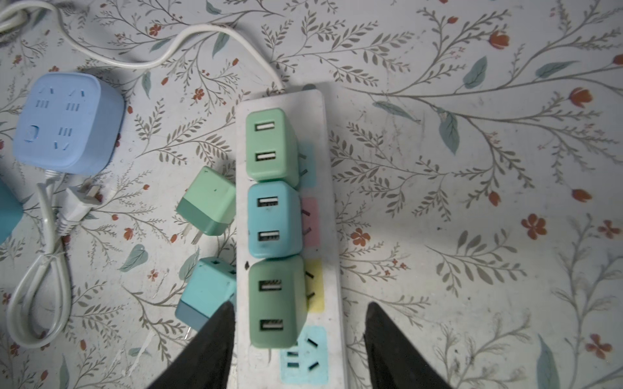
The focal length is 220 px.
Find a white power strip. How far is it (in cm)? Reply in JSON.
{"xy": [264, 371], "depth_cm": 15.2}
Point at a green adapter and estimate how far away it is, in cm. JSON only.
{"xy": [277, 300], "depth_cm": 11.4}
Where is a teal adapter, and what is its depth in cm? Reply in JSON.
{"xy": [273, 211], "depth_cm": 12.3}
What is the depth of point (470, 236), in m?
0.17
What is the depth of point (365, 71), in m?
0.21
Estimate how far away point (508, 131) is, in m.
0.18
